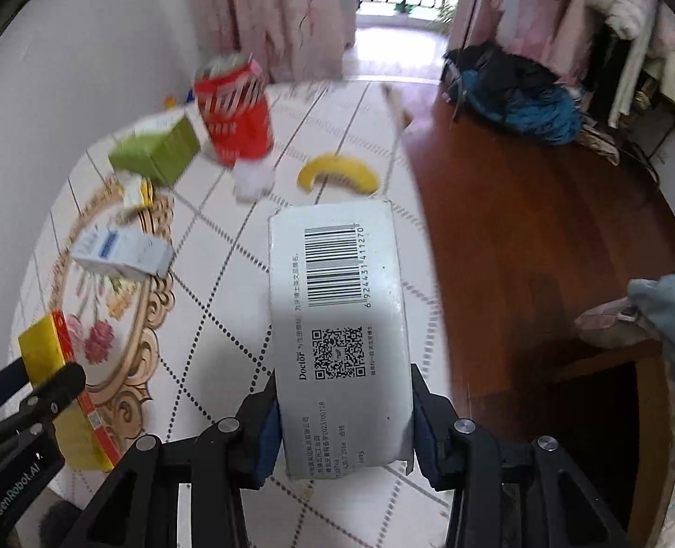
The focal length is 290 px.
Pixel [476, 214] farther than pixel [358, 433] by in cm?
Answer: 70.5
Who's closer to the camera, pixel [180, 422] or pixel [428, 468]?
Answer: pixel [428, 468]
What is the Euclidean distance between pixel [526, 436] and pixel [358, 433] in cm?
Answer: 69.9
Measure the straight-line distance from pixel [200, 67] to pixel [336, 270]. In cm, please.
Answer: 23.5
